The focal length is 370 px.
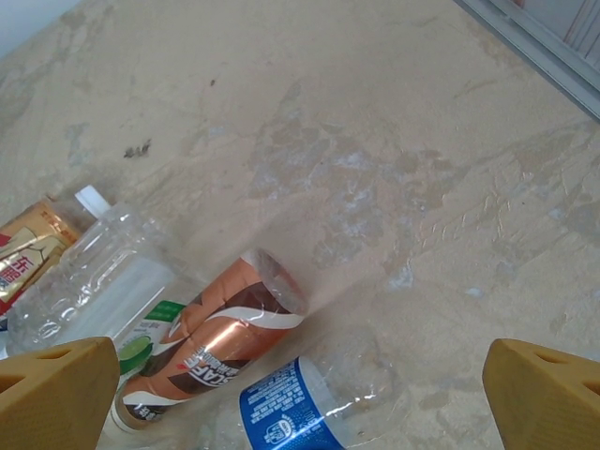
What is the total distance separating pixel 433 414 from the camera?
228 mm

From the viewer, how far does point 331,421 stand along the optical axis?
19.7 cm

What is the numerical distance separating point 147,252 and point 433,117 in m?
0.238

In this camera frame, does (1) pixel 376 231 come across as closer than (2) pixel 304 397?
No

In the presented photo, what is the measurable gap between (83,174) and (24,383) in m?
0.358

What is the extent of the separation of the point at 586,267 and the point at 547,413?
0.208 metres

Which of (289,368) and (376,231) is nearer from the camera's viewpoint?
(289,368)

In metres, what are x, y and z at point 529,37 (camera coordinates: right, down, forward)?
(0.201, -0.161, 0.318)

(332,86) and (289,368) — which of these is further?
(332,86)

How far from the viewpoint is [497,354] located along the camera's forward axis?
0.288 feet

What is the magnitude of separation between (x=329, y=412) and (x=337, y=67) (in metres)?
0.276

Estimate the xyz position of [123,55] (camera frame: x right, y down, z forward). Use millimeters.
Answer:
(-198, -190, 416)

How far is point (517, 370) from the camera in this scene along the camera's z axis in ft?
0.263

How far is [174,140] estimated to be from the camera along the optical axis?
35.5 cm

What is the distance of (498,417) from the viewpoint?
88 millimetres

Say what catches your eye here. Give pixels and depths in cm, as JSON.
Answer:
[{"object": "brown-orange bottle", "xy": [221, 342], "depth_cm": 21.9}, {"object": "blue-labelled bottle", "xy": [313, 398], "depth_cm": 19.8}]

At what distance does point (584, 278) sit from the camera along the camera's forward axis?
228 millimetres

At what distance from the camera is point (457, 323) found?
24.0 cm
